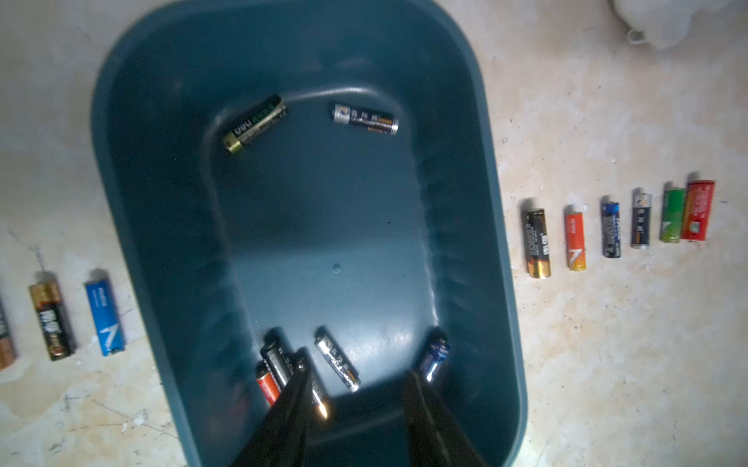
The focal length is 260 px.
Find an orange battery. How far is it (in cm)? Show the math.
Position in the image: (575, 236)
Opposite edges: (574, 212), (577, 270)
Apparent span = √((577 - 574)² + (270 - 212)²) = 58 px
Actual span ≈ 4.4 cm
Depth = focal length · actual span / apparent span = 260 · 4.4 / 58 = 19.7 cm
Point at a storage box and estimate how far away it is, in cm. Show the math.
Position in the image: (133, 202)
Opposite edges: (126, 263), (502, 212)
Apparent span = √((502 - 126)² + (263 - 212)²) = 379 px
Actual span ≈ 16.5 cm
Depth = focal length · actual span / apparent span = 260 · 16.5 / 379 = 11.3 cm
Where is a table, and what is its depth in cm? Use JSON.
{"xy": [607, 363], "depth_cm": 22.6}
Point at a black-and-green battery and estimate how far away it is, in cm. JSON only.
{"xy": [254, 123], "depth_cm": 15.6}
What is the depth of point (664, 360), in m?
0.236
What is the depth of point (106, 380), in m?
0.163
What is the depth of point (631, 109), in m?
0.214
